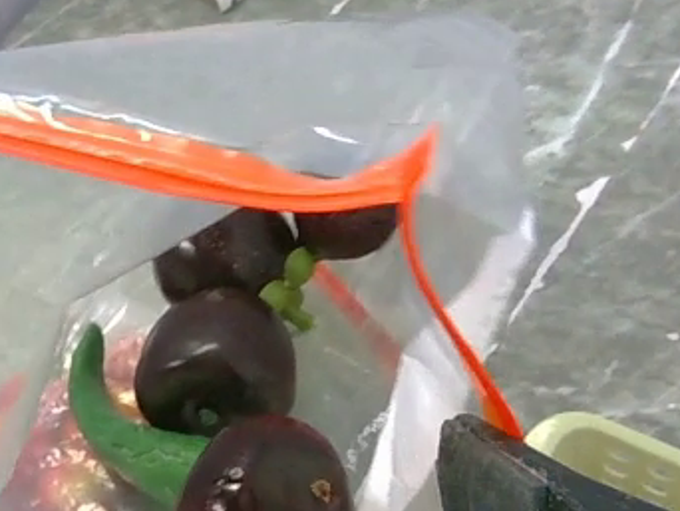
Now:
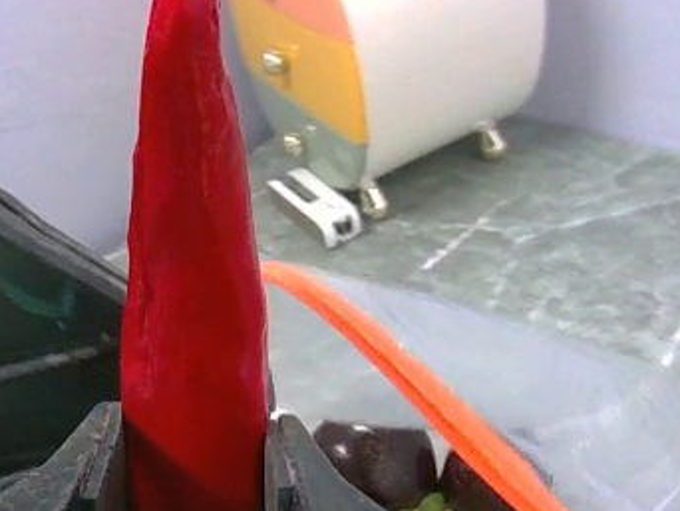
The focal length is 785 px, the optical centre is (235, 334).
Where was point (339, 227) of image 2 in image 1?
out of view
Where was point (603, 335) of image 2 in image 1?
[527, 66]
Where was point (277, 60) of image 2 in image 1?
out of view
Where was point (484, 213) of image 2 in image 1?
out of view
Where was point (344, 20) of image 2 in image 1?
out of view
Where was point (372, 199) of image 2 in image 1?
out of view
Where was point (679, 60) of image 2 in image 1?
out of view
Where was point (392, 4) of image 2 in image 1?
out of view
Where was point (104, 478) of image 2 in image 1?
on the gripper
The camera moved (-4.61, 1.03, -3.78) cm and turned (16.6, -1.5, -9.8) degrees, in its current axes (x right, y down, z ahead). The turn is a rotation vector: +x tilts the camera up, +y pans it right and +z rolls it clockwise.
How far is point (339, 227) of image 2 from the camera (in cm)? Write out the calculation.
Match in image 1: out of view, so can't triangulate
Depth by eye ≈ 65.6 cm
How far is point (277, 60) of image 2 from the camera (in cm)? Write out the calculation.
Match in image 1: out of view, so can't triangulate
Depth by eye ≈ 64.4 cm
